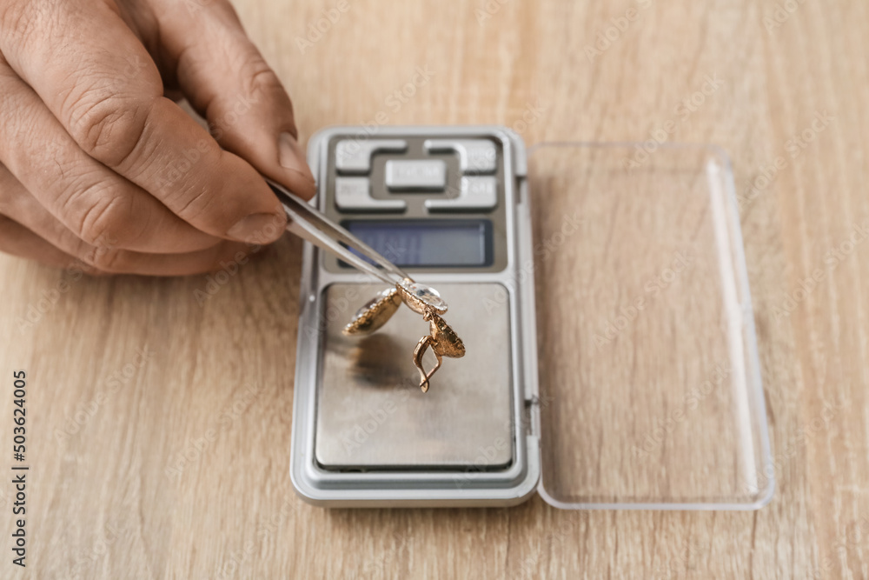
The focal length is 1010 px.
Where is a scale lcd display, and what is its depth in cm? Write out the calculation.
Location: (428, 242)
Endpoints: (343, 224), (491, 247)
Span in pixels = sqrt((491 - 343)^2 + (247 - 224)^2) = 150 px
True span ≈ 4.4 cm
Distance = focal length * true span / span in pixels = 1010 * 4.4 / 150 = 29.6 cm
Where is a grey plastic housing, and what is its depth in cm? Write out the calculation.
Location: (520, 350)
Endpoints: (405, 504), (457, 126)
Span in pixels = sqrt((457 - 405)^2 + (504 - 126)^2) = 382 px
True span ≈ 10.4 cm
Distance = focal length * true span / span in pixels = 1010 * 10.4 / 382 = 27.5 cm
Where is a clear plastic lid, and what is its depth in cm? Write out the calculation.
Location: (646, 331)
Endpoints: (620, 146), (669, 506)
Span in pixels = sqrt((669 - 620)^2 + (506 - 146)^2) = 363 px
True span ≈ 10.7 cm
Distance = focal length * true span / span in pixels = 1010 * 10.7 / 363 = 29.8 cm
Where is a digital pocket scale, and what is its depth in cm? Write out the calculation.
Location: (492, 314)
Endpoints: (356, 130), (516, 502)
Span in pixels = sqrt((516 - 356)^2 + (502 - 130)^2) = 405 px
True span ≈ 11.2 cm
Distance = focal length * true span / span in pixels = 1010 * 11.2 / 405 = 27.9 cm
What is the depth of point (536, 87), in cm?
33.3
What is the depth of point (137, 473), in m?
0.276
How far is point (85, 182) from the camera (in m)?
0.249
